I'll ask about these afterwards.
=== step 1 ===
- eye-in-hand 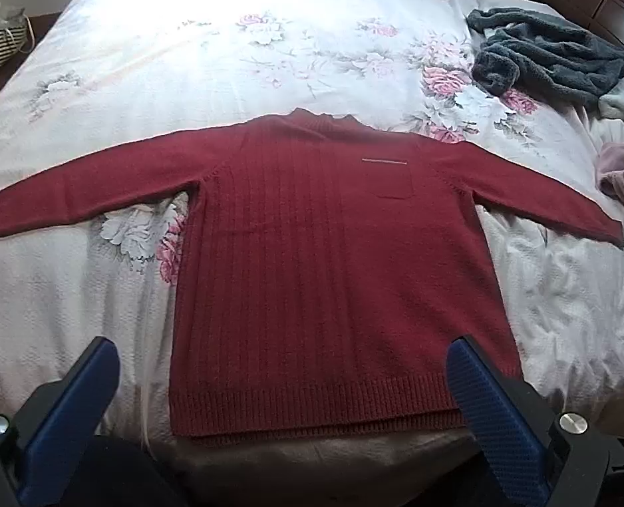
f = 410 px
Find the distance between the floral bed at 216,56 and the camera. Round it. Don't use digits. ninety-five centimetres
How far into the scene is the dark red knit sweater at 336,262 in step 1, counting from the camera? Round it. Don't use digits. fifty-nine centimetres
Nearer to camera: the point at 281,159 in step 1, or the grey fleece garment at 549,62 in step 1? the point at 281,159 in step 1
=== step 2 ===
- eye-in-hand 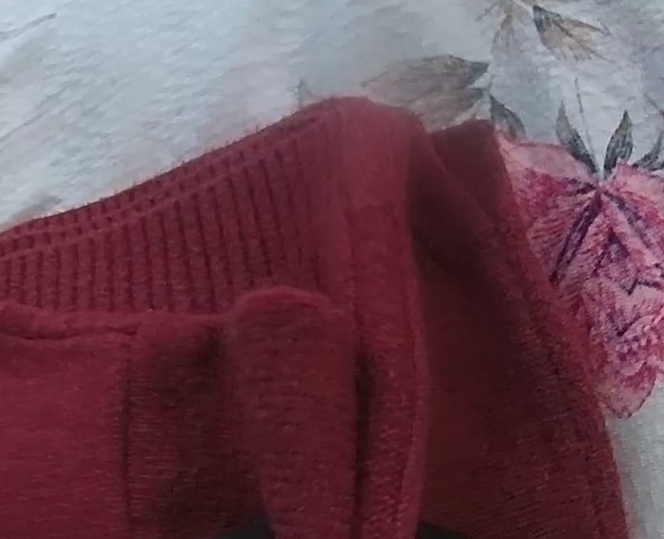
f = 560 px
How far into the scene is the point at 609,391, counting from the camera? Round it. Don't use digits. fifteen centimetres
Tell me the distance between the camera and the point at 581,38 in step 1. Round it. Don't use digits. ninety-seven centimetres
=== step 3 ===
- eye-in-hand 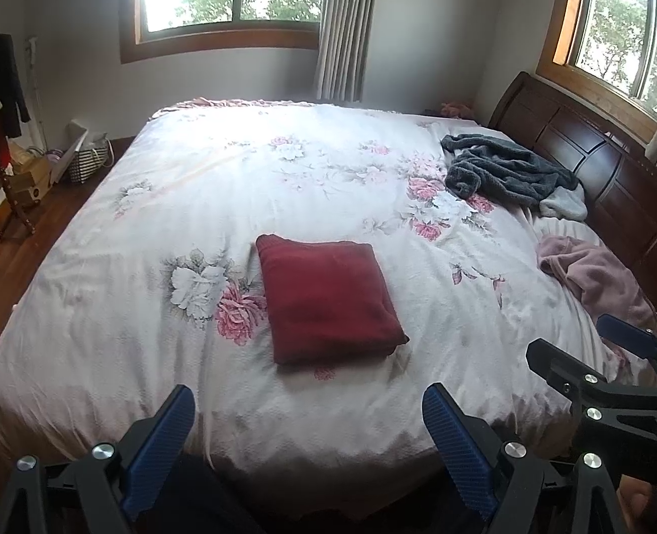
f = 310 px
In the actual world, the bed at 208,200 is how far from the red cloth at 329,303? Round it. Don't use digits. fifty-two centimetres
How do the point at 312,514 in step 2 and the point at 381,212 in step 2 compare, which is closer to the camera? the point at 312,514 in step 2
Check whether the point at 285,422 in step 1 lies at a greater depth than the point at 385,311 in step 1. no
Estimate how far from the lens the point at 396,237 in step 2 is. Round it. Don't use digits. thirteen centimetres
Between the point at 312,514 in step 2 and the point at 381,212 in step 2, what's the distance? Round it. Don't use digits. eight centimetres
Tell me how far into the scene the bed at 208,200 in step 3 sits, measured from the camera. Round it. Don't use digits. eighty-four centimetres
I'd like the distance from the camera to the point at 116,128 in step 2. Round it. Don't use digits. twenty-one centimetres
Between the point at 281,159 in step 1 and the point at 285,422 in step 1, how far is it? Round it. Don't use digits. forty-four centimetres
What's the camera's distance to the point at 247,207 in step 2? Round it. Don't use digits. sixteen centimetres
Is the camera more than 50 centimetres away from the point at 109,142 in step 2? no
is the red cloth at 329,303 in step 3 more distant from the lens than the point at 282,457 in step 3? yes
